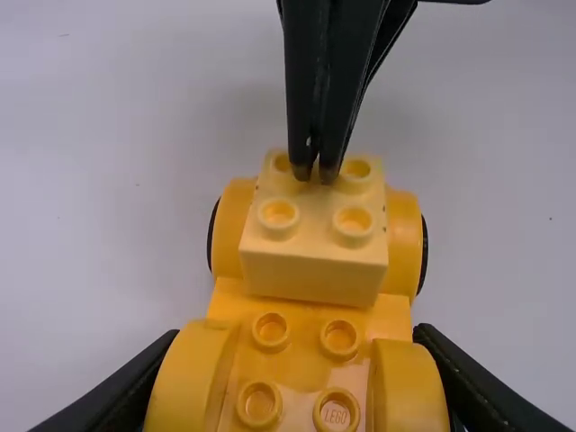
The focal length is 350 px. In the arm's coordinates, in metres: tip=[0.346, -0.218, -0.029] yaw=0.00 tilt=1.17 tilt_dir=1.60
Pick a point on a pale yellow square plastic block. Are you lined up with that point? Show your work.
Pale yellow square plastic block: pixel (315, 243)
Where the gripper would land if lowered vertically: (297, 346)
Offset right in the image ≈ 0.005 m
Offset up in the image ≈ 0.011 m
Image right, in the arm's axes = (cos(yaw), sin(yaw)) = (cos(0.00), sin(0.00)) = (1.000, 0.000)
Image up, in the arm's axes = (-sin(yaw), cos(yaw)) = (0.000, 1.000)
Move = offset right × image right + offset up × image up = 0.005 × (1.000, 0.000) + 0.011 × (0.000, 1.000) = (0.005, 0.011) m
Goal = tip + move = (0.346, -0.218) + (0.005, 0.011) = (0.351, -0.207) m
Distance to move = √(0.005² + 0.011²) = 0.012 m
Lined up (within 0.02 m)? 0.012 < 0.02, so yes
